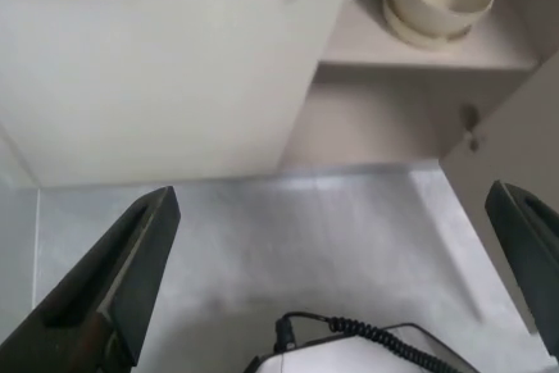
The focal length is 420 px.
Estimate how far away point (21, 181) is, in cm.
66.7
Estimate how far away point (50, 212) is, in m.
0.764
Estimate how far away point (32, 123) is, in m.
0.553
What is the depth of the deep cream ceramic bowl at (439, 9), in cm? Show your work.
True size ≈ 13.0 cm
Endpoints: (391, 9), (489, 9)
Apparent size = 489 − 391 = 98 px
Depth = focal length × true size ÷ apparent size = 420 × 13.0 ÷ 98 = 55.7 cm
